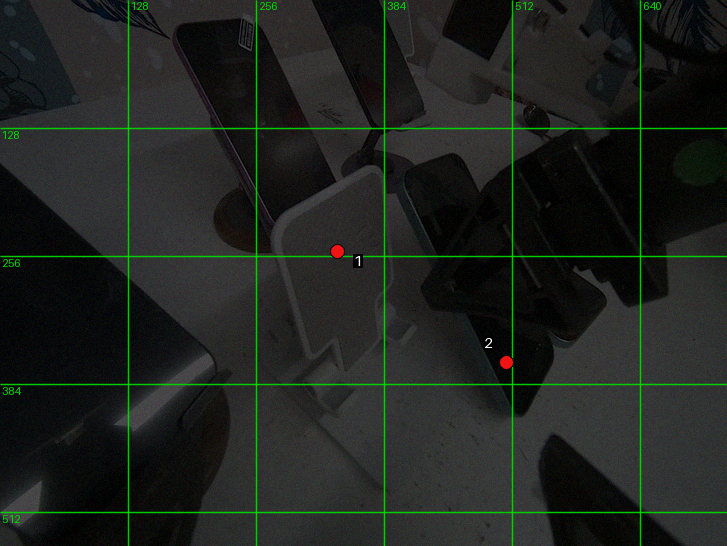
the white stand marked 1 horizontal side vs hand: left
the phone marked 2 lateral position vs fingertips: right by 0.080 m
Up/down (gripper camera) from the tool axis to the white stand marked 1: up
